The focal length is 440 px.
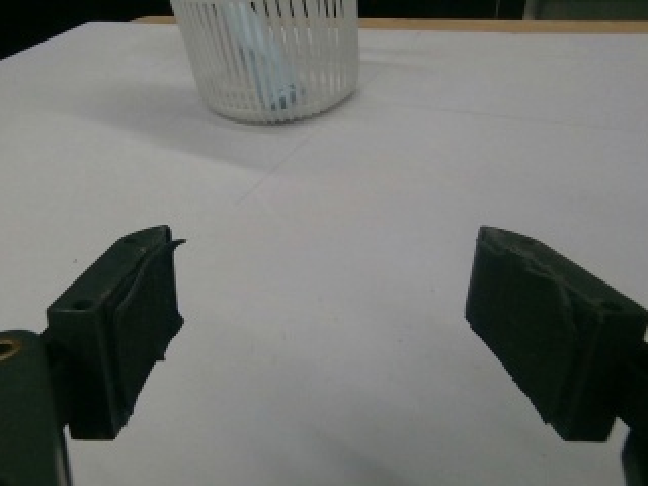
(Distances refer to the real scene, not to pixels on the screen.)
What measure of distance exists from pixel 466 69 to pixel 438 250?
0.202 meters

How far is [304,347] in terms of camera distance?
0.547 ft

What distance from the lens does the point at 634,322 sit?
0.071m

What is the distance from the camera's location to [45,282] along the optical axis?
20.6 cm

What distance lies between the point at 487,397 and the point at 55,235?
0.227 meters

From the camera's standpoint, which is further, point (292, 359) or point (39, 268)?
point (39, 268)

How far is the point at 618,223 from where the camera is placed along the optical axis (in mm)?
201

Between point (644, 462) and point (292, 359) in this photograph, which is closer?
point (644, 462)

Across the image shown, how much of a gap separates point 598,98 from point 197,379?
0.948 feet

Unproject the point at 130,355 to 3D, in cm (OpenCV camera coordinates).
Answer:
(-3.3, 1.9, 7.2)

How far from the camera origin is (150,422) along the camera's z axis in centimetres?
14.8

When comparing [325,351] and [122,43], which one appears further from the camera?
[122,43]

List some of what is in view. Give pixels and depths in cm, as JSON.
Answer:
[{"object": "basket", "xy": [268, 61], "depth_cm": 27.6}]

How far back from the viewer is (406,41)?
15.86 inches

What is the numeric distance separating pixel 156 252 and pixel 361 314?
0.353 feet

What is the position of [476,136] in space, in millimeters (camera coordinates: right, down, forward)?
(90, -63, 268)

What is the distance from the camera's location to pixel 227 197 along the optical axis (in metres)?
0.245

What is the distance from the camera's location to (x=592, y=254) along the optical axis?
0.189 metres
